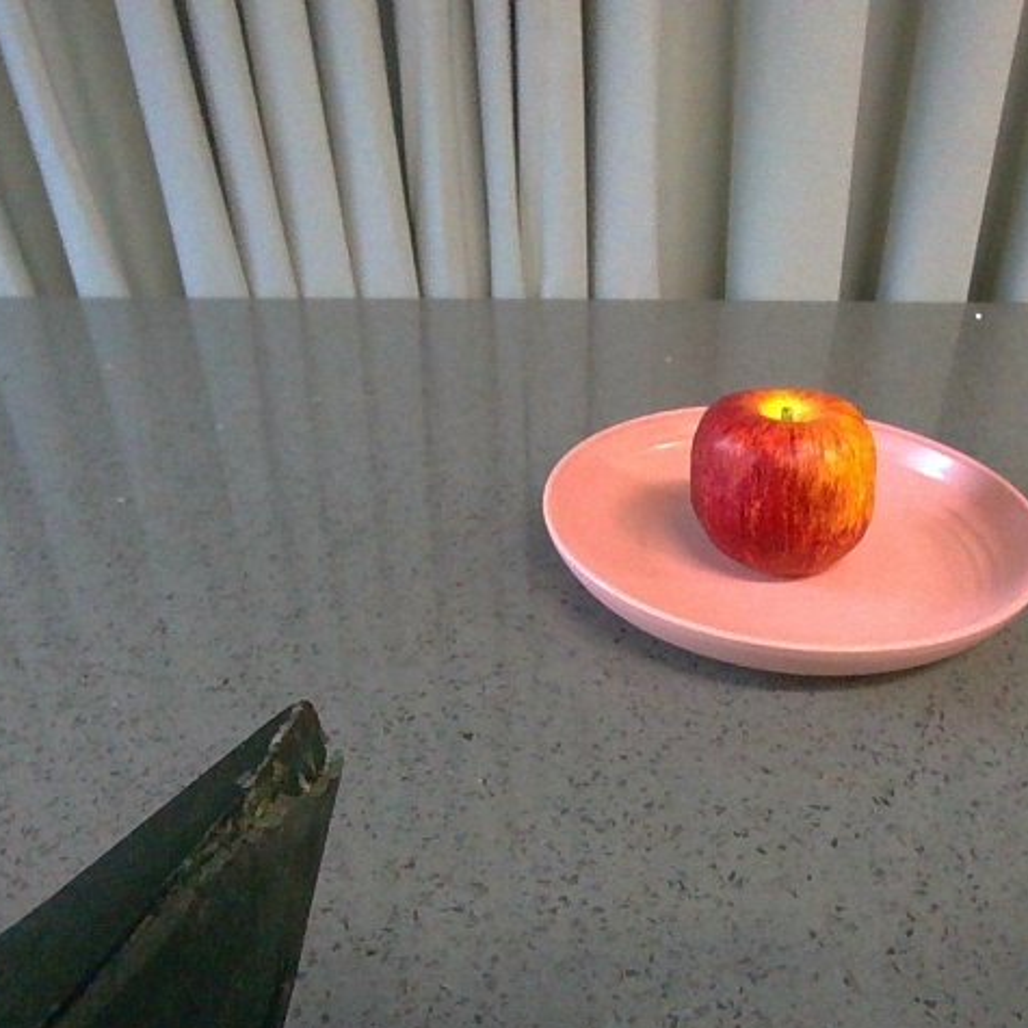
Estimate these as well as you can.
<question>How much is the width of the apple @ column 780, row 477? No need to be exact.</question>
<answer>~7cm.</answer>
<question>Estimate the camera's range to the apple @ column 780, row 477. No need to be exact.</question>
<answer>~30cm.</answer>
